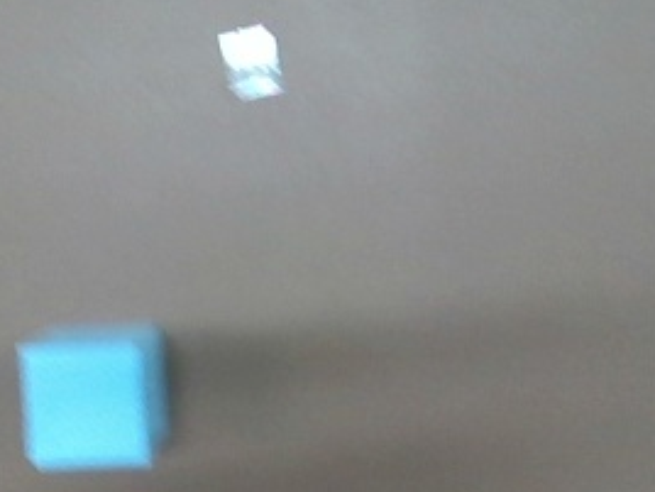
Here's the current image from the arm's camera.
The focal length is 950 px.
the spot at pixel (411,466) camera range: 20.9 in.
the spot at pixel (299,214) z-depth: 20.2 in.
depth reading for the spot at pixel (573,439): 20.9 in.
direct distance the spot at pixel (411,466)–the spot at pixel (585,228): 6.3 in.
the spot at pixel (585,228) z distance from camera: 20.4 in.
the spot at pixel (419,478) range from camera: 21.0 in.
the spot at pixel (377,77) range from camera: 20.0 in.
